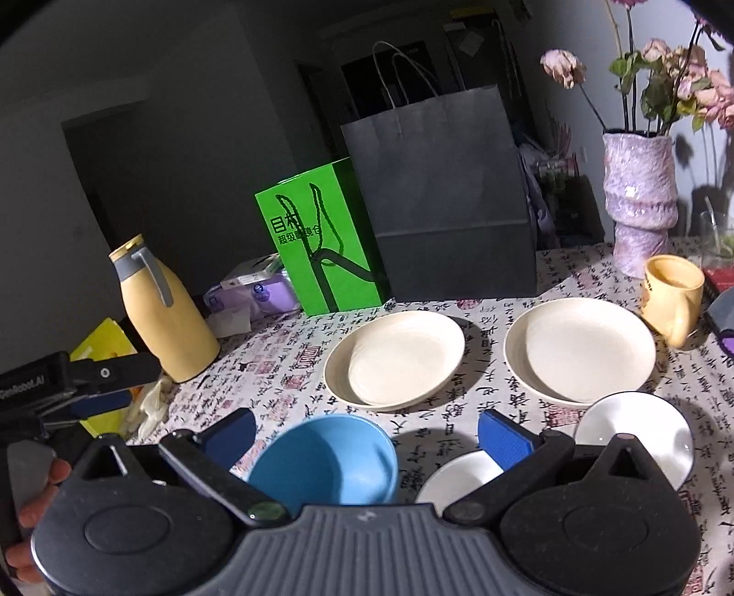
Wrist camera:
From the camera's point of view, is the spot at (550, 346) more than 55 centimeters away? No
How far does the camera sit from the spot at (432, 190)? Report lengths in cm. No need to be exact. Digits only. 48
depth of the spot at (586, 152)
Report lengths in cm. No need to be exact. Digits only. 135
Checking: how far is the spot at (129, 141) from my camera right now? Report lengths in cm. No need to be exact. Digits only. 241
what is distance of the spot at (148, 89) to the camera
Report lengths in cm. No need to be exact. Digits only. 215
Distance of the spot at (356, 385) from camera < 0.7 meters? Yes
